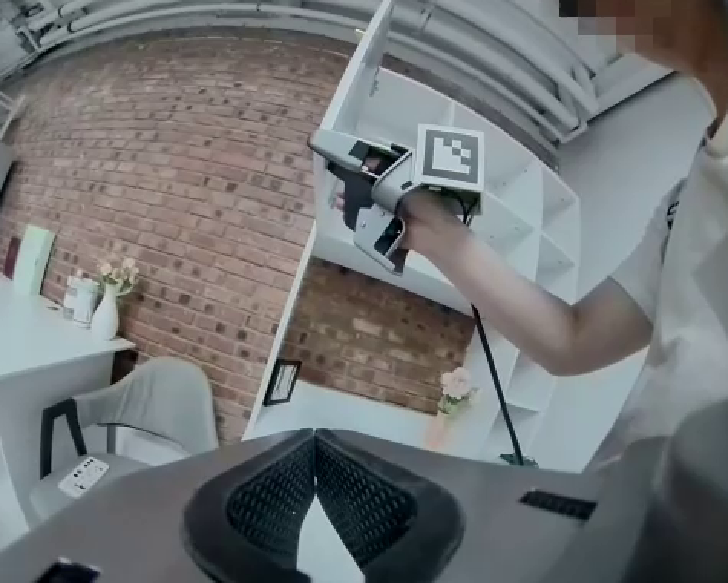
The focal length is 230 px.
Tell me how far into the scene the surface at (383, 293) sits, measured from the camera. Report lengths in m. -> Maybe 0.899 m.
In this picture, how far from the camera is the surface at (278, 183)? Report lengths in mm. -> The camera is 817 mm from the surface at (278, 183).
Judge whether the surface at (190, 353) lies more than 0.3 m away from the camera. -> yes
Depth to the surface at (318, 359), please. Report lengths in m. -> Its depth is about 0.817 m.
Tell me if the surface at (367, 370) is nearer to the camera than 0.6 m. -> no
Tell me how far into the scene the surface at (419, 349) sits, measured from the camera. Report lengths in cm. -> Somewhere near 92.9 cm.
